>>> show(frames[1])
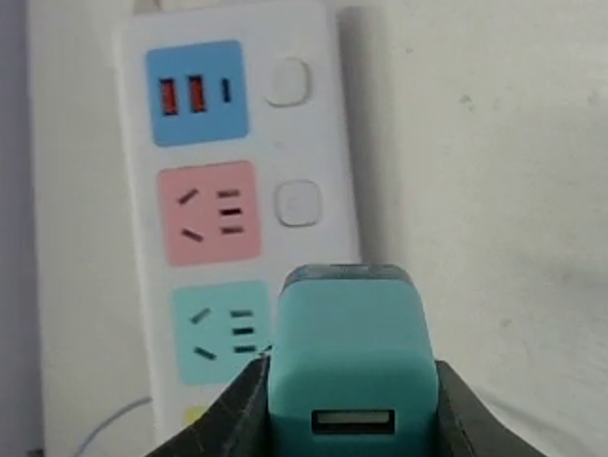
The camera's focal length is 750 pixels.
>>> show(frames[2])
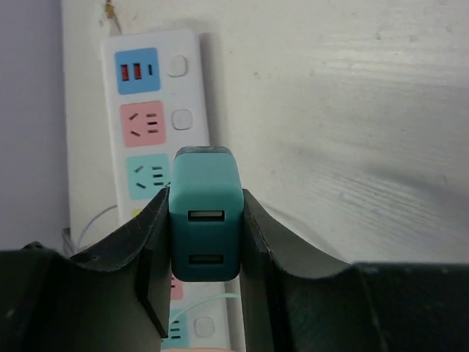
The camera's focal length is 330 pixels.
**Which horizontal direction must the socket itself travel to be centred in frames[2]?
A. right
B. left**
A.

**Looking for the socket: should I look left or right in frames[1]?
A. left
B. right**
A.

